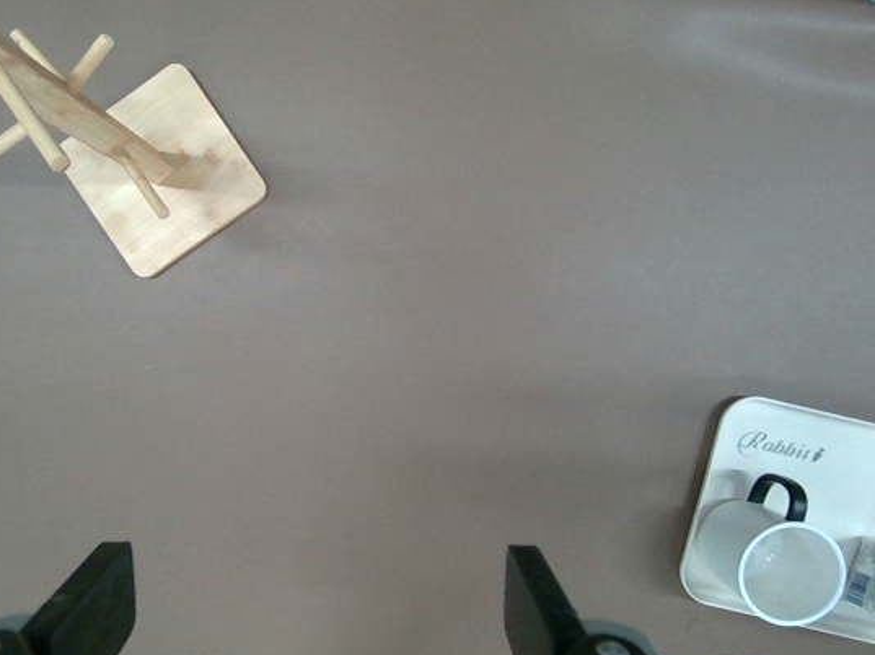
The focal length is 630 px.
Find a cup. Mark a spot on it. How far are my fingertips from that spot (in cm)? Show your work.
Where the fingertips would meet: at (319, 579), depth ≈ 16.4 cm
Cup: at (779, 561), depth ≈ 62.1 cm
Ahead = object depth − fingertip depth = 62.1 − 16.4 = 45.7 cm
Right of the fingertips ≈ 42.8 cm
Down from the fingertips ≈ 15.7 cm
Straight-line distance = √(ahead² + right² + down²) = √(45.7² + 42.8² + 15.7²) = 64.6 cm
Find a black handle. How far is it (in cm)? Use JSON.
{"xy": [797, 496], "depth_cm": 58.1}
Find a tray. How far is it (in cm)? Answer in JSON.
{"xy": [822, 448], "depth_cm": 64.1}
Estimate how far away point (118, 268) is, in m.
0.648
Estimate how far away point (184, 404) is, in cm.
65.4
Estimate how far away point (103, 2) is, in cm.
63.3
